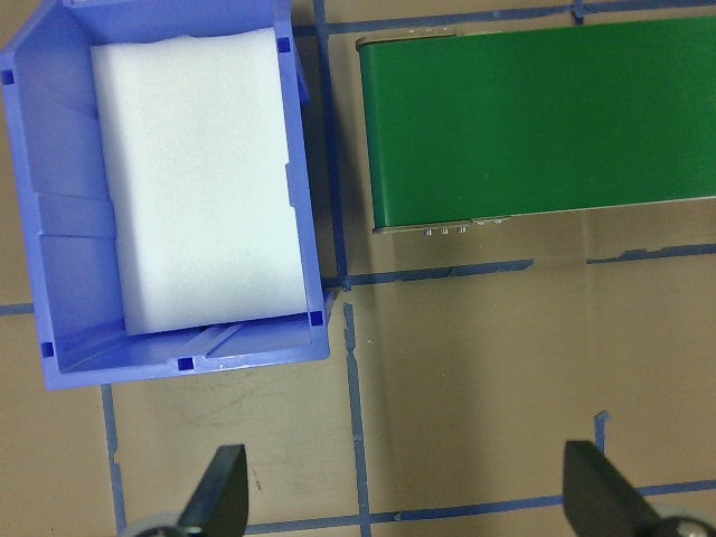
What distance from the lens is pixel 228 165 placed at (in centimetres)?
45.6

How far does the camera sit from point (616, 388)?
0.508 metres

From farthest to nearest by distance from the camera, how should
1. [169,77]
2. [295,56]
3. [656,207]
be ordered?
[656,207] > [169,77] > [295,56]

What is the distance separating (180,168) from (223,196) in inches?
1.75

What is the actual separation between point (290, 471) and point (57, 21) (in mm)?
442

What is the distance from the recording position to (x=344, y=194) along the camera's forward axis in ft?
1.623

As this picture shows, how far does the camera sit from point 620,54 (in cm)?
42.0

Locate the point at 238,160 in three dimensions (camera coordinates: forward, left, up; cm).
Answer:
(45.6, 10.9, 9.6)

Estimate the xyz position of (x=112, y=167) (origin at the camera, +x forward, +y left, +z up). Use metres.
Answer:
(0.455, 0.220, 0.090)

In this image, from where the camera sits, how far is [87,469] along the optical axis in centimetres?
51.1

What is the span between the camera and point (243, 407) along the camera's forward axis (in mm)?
507

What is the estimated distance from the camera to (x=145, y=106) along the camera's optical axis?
0.453 metres

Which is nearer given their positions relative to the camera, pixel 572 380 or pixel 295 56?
pixel 295 56

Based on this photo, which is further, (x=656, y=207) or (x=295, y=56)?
(x=656, y=207)

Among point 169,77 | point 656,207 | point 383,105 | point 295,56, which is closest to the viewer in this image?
point 295,56

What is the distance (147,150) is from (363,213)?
201 mm

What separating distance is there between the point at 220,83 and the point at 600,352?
0.435 meters

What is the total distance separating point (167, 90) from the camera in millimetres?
453

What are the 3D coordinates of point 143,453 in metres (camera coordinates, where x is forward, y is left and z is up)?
(0.510, 0.216, -0.182)

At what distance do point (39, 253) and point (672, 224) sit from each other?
1.784 ft

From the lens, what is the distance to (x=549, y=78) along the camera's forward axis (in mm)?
421

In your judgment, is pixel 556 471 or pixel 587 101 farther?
pixel 556 471

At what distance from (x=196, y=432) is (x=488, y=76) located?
0.423m
